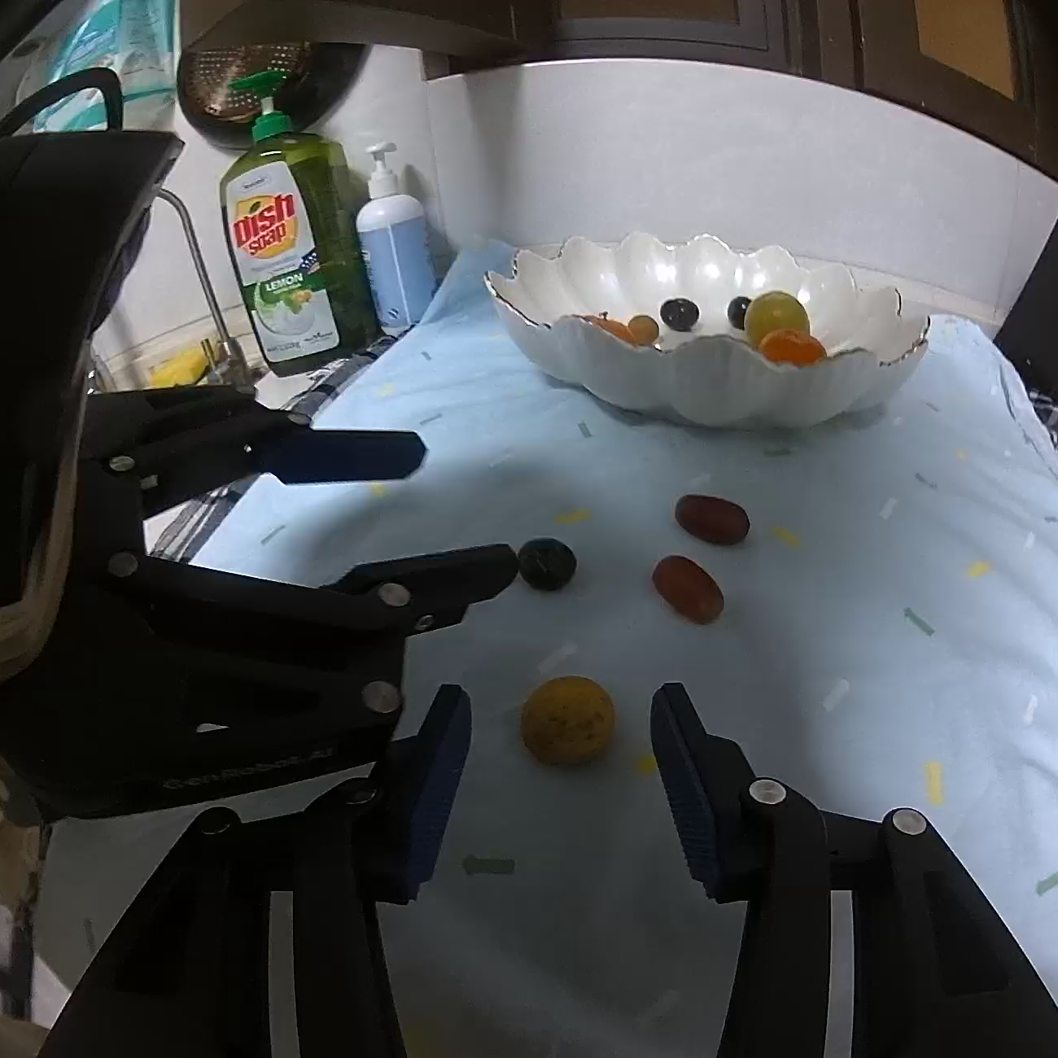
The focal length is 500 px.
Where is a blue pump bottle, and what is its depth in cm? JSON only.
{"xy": [395, 241], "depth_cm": 34.2}
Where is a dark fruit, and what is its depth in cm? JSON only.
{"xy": [546, 562], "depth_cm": 18.8}
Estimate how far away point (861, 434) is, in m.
0.251
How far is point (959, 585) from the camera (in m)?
0.169
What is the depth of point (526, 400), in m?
0.289
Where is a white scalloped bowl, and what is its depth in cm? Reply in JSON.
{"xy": [725, 391], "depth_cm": 20.7}
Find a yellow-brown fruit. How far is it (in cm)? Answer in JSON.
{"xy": [568, 719], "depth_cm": 13.2}
